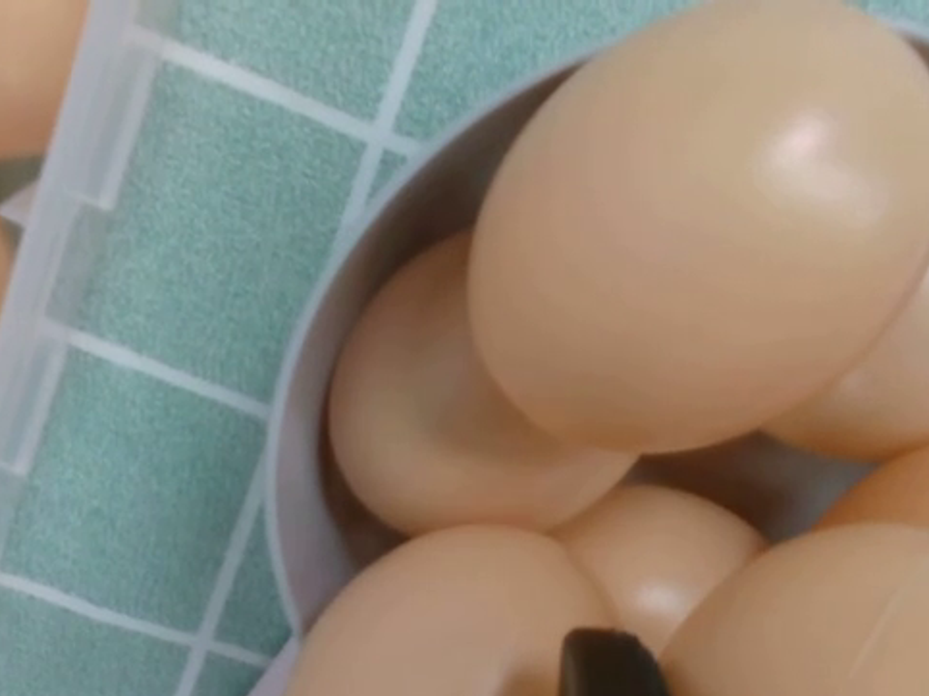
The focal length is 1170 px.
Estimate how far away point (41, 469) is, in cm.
19.7
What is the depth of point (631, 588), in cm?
15.8
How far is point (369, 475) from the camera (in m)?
0.157
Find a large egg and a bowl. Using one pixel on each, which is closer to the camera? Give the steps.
Large egg: at (708, 226), depth ≈ 10.7 cm
Bowl: at (322, 538), depth ≈ 16.7 cm
Compare the depths: 10.7 < 16.7
Closer: large egg
